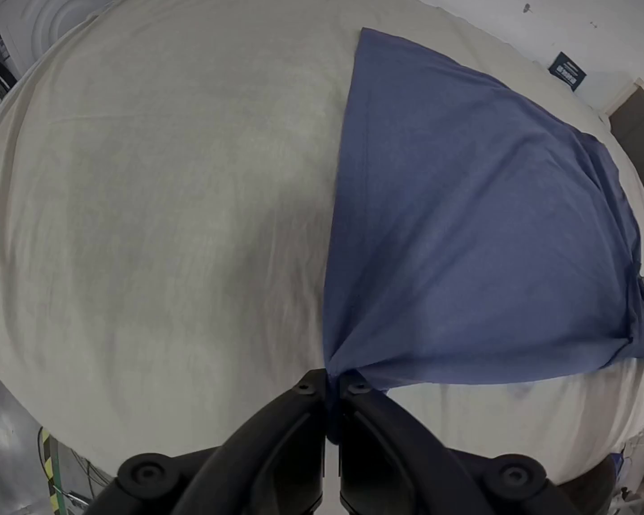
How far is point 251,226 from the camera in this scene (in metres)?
0.160

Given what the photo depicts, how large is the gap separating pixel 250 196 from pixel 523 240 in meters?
0.239

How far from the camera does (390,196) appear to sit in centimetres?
17.9

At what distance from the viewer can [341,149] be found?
0.187 meters

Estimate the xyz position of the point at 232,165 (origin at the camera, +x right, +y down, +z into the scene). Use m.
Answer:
(-0.066, -0.068, 0.172)

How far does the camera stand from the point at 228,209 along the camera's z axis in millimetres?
162

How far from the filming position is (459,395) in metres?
0.146

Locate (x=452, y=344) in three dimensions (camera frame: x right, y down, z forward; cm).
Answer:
(9.0, 6.0, 15.5)

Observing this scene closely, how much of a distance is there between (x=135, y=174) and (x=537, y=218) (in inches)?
14.61

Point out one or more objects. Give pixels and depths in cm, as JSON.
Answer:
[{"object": "bunched cloth", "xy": [333, 379], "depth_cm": 10.2}]

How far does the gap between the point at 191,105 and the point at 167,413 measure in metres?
0.246

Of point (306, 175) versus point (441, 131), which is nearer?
point (306, 175)

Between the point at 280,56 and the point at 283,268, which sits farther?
the point at 280,56

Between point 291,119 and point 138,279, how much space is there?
16.8cm

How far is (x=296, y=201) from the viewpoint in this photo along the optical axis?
0.170m

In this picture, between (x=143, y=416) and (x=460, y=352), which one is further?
(x=460, y=352)

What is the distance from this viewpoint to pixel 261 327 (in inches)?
5.66

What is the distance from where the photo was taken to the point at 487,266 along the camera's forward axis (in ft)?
0.572
